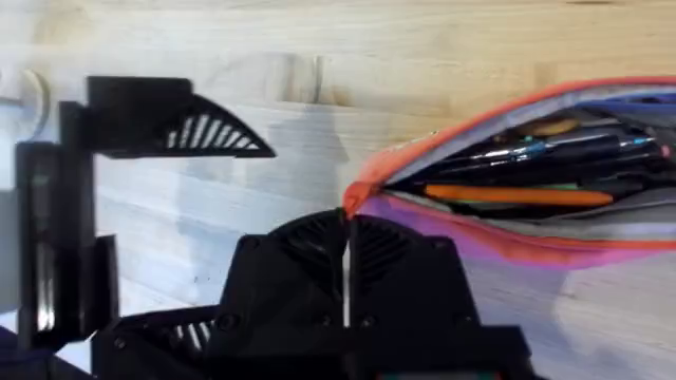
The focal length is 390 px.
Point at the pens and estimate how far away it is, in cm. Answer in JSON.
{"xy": [518, 194], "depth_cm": 25.4}
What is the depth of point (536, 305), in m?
0.288
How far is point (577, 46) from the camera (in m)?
0.284
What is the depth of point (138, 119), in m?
0.206
